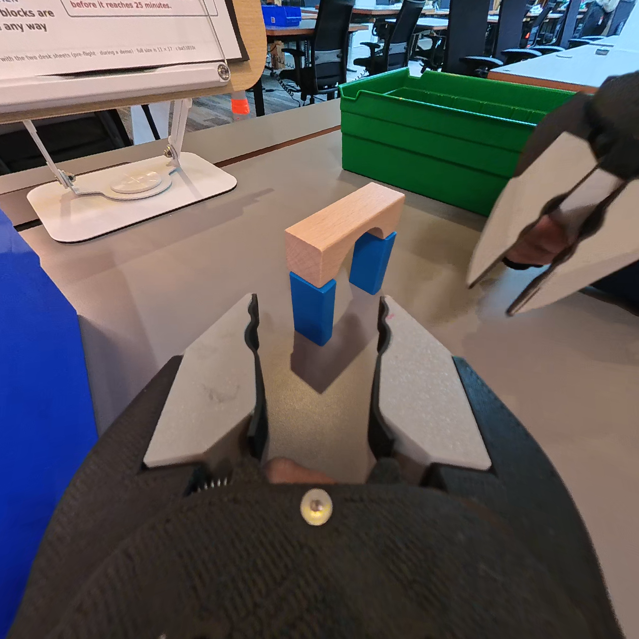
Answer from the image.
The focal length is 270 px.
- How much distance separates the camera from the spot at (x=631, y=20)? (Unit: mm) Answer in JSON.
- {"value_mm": 1964}
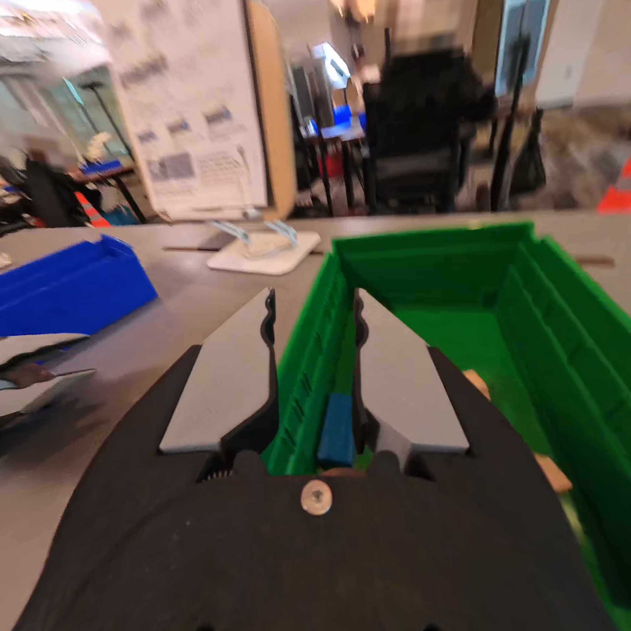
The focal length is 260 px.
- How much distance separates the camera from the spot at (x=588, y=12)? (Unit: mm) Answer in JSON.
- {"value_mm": 3855}
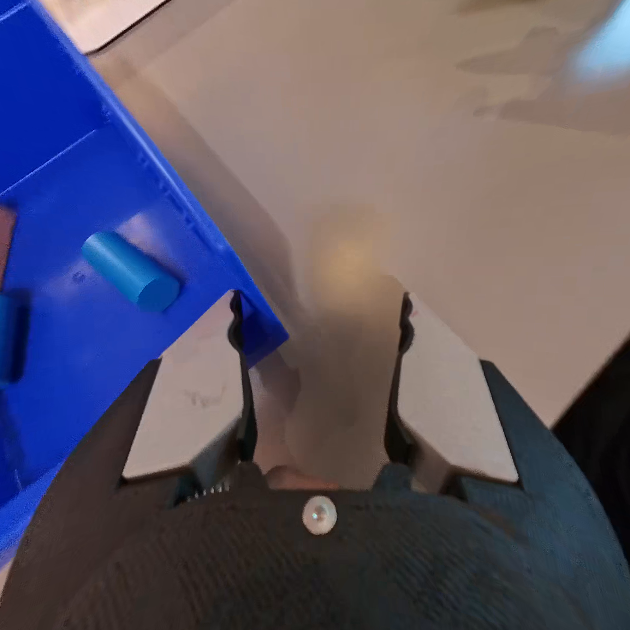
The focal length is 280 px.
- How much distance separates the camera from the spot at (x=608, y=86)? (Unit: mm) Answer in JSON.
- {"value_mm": 203}
